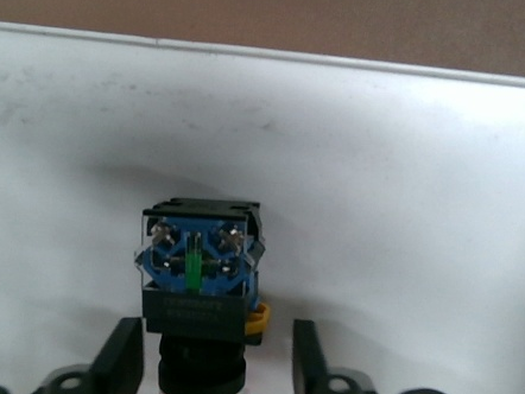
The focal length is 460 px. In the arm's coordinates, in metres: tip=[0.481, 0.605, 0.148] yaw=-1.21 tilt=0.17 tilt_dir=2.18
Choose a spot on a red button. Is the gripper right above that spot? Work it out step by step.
Red button: at (201, 300)
Spot straight below the gripper: (219, 343)
Offset right in the image ≈ 0.000 m
Offset up in the image ≈ 0.027 m
Image right, in the arm's axes = (cos(yaw), sin(yaw)) = (cos(-1.21), sin(-1.21)) = (0.353, -0.936)
Image up, in the arm's axes = (-sin(yaw), cos(yaw)) = (0.936, 0.353)
Move = offset right × image right + offset up × image up = 0.000 × (0.353, -0.936) + 0.027 × (0.936, 0.353) = (0.025, 0.010) m
Target = tip + move = (0.481, 0.605) + (0.025, 0.010) = (0.506, 0.615) m
Length of the move = √(0.025² + 0.010²) = 0.027 m
Lined up (within 0.02 m)? 0.027 ≥ 0.02, so no
